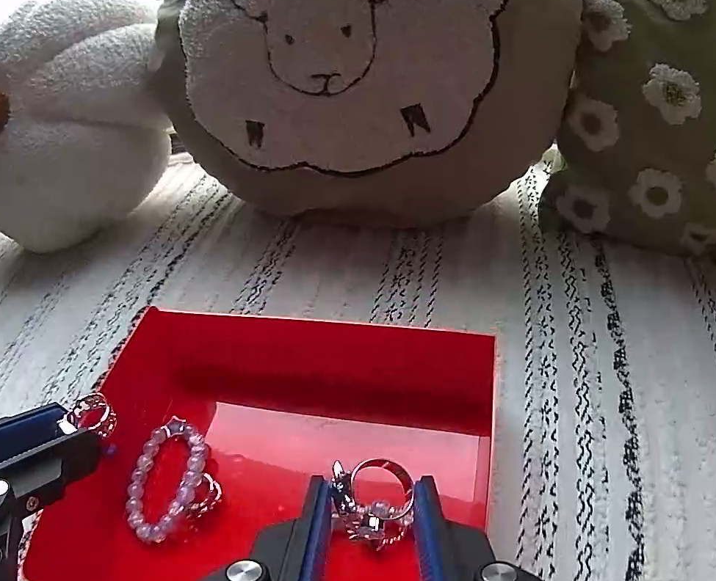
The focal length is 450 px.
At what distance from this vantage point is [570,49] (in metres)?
0.278

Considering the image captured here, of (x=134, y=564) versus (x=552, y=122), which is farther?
(x=552, y=122)

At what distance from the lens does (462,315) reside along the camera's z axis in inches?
11.85

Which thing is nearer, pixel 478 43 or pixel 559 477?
pixel 559 477

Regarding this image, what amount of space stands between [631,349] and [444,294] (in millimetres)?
138

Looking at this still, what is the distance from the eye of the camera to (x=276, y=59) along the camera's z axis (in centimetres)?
29.0

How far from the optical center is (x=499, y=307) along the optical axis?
30.3 cm

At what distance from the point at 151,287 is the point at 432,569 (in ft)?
1.192

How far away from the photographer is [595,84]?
0.935ft

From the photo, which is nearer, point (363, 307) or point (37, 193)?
point (363, 307)

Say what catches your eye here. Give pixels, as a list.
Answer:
- small ring [210, 498]

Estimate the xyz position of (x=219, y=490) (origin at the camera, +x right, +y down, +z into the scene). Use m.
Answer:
(-0.077, 0.107, 0.222)

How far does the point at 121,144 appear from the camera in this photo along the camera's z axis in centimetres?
38.8

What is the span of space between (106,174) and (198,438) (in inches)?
11.94

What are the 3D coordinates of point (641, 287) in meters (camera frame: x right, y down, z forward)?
(0.219, -0.011, 0.303)

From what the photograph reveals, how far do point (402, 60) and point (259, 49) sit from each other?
0.102 meters

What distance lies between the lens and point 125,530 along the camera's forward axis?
20.9cm

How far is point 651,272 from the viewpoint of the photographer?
0.314 meters
